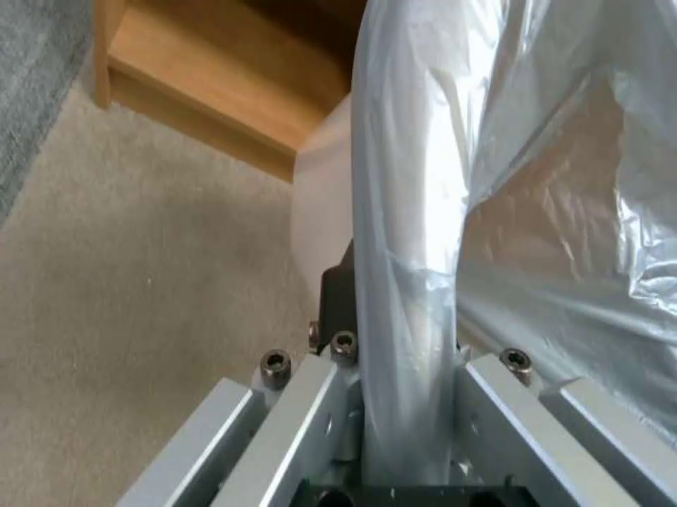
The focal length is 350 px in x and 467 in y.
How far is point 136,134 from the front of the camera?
0.449m

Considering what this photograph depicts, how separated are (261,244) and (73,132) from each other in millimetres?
243

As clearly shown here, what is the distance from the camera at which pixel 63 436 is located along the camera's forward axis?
0.309 metres

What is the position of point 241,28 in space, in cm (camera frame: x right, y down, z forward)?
(-14.7, -25.4, 52.2)

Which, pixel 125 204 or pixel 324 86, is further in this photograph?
pixel 324 86

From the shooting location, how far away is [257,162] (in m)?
0.519

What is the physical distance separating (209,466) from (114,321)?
0.362m

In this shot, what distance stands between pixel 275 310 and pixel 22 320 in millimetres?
256

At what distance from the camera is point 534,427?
71 millimetres

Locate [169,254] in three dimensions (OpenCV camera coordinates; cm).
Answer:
(-20.5, 0.3, 41.8)

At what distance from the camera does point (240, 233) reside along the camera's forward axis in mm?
478

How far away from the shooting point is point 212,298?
427mm

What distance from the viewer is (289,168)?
0.528 metres

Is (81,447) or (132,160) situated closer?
(81,447)

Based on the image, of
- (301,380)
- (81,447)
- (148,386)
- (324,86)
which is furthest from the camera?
(324,86)

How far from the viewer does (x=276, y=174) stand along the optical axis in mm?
536

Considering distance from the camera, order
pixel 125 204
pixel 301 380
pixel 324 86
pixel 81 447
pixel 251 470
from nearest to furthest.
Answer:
pixel 251 470 → pixel 301 380 → pixel 81 447 → pixel 125 204 → pixel 324 86

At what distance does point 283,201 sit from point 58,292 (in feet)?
0.940

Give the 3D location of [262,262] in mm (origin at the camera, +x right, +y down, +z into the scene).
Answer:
(-106, 11, 480)

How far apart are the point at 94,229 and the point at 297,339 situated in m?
0.256

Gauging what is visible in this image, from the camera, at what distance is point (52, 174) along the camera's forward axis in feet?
1.259

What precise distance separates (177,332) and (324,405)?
35.9 cm

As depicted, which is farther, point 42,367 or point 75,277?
point 75,277
